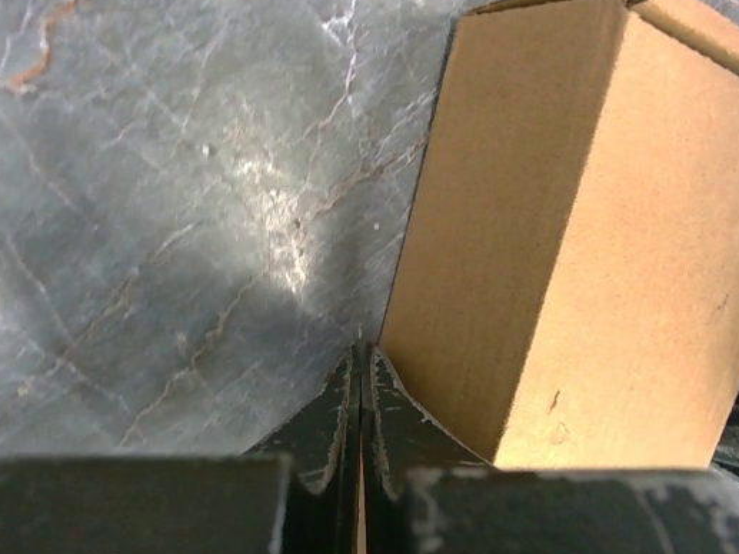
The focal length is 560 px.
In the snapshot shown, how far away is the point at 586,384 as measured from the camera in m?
0.11

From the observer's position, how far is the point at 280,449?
8.2 centimetres

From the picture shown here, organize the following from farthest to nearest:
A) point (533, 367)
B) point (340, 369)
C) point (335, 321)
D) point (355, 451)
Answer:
1. point (335, 321)
2. point (340, 369)
3. point (533, 367)
4. point (355, 451)

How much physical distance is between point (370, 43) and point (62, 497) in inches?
4.72

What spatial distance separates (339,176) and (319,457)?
0.08 meters

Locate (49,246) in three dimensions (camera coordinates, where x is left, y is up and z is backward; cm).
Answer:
(6.3, 0.6, -10.9)

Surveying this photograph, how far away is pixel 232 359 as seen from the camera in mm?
135

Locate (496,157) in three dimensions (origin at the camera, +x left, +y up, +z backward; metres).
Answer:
(-0.026, 0.024, -0.115)

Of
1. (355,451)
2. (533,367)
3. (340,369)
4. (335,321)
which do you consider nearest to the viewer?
(355,451)

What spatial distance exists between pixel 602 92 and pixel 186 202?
0.274 feet

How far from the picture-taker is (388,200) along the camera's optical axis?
14.4 cm

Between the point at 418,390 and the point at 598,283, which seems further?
the point at 418,390

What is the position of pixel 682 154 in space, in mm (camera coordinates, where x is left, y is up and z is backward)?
(-60, 23, -107)

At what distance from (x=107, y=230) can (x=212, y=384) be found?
1.72 inches

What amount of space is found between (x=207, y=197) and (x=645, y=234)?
0.09m

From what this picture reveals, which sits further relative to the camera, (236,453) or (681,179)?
(236,453)

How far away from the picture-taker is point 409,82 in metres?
0.14

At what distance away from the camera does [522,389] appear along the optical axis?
10.4cm

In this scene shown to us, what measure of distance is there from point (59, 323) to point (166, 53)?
5.9cm

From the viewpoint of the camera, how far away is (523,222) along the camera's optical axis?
106 millimetres

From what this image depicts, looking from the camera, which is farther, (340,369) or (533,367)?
(340,369)

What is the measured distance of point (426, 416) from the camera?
0.316ft

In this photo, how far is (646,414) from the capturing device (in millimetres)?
128
